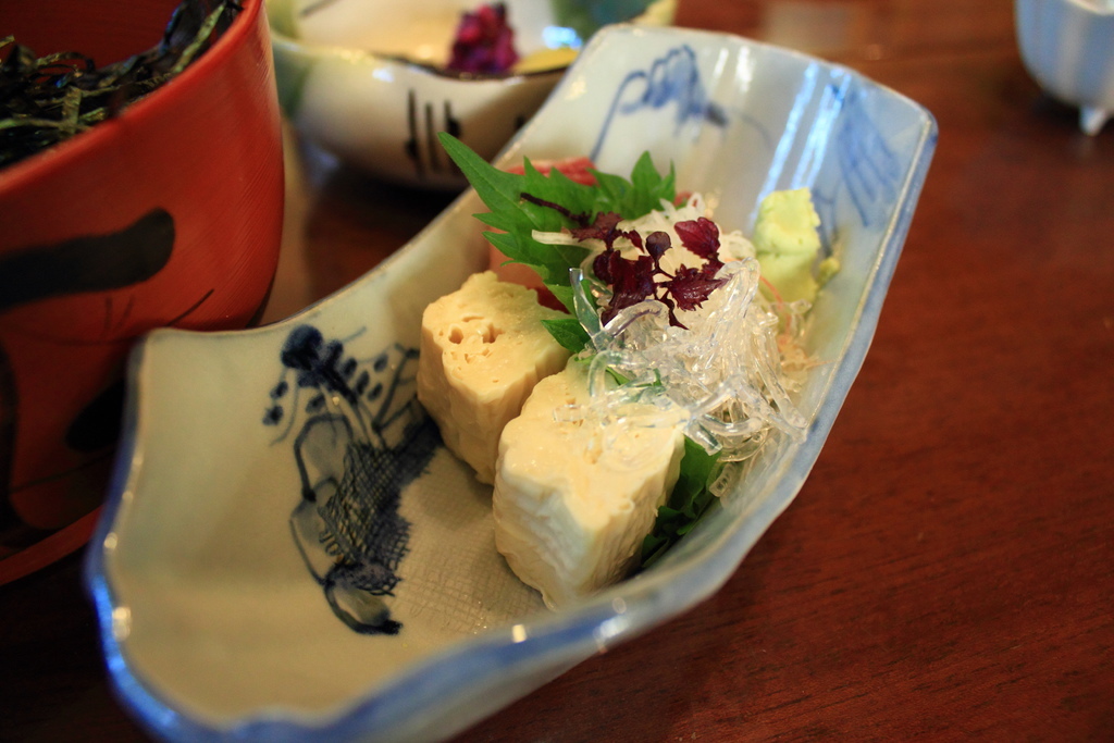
Give the true size of the pale green wasabi along its longest axis. I need it in centimeters.
That's around 2.2 centimeters.
What is the distance between the camera and the pale green wasabi (centimeters)?
Maybe 17.7 centimeters.
